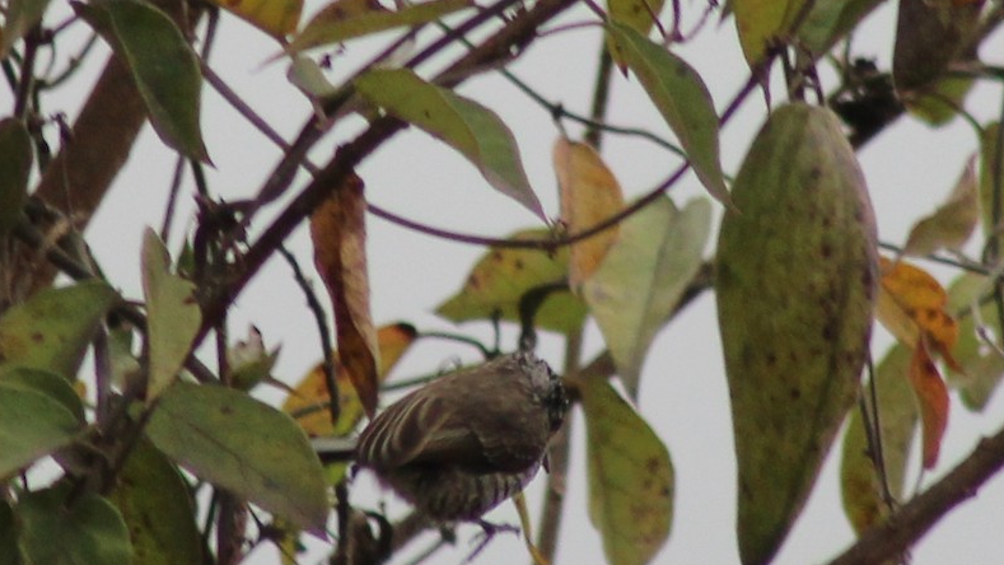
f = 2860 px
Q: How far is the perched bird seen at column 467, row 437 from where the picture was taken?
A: 103.3 cm
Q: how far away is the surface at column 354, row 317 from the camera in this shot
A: 73.2 cm
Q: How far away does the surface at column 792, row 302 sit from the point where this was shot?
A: 68.8 cm
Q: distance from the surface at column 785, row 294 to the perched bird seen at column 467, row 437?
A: 35.1 cm
